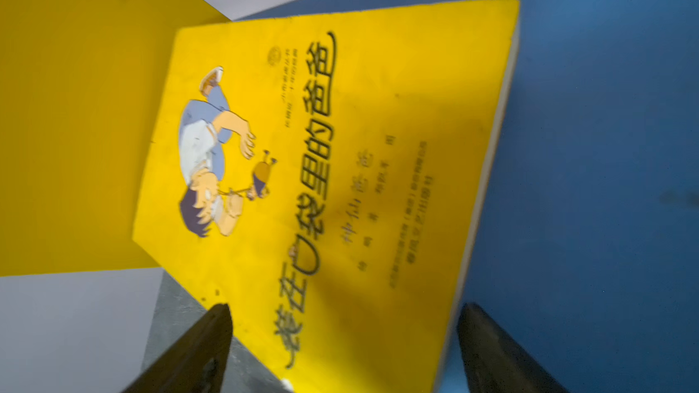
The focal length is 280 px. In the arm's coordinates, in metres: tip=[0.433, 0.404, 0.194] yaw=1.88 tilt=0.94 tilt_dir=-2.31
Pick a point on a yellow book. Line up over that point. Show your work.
Yellow book: pixel (324, 143)
Going straight down, the gripper lands at: (340, 320)
Gap right in the picture ~ -0.003 m
Gap up in the picture ~ 0.059 m
Picture right, in the arm's axes = (cos(yaw), sin(yaw)) = (cos(1.88), sin(1.88)) = (-0.304, 0.953)
Picture up, in the arm's axes = (-sin(yaw), cos(yaw)) = (-0.953, -0.304)
Move = gap right * picture right + gap up * picture up = -0.003 * (-0.304, 0.953) + 0.059 * (-0.953, -0.304) = (-0.055, -0.021) m
New position = tip + move = (0.433, 0.404) + (-0.055, -0.021) = (0.378, 0.383) m
Distance to move = sqrt((-0.055)**2 + (-0.021)**2) = 0.059 m
Lined up before moving (within 0.02 m)? 0.059 >= 0.02, so no
